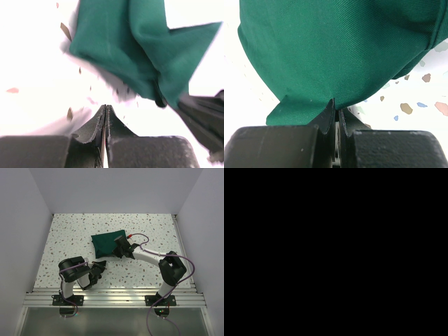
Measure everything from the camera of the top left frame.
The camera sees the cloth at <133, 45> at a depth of 14.5 centimetres.
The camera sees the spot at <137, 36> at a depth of 12.8 centimetres.
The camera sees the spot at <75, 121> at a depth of 13.1 centimetres.
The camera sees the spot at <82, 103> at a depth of 14.1 centimetres.
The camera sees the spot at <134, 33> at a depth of 12.9 centimetres.
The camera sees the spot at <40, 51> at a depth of 10.2 centimetres.
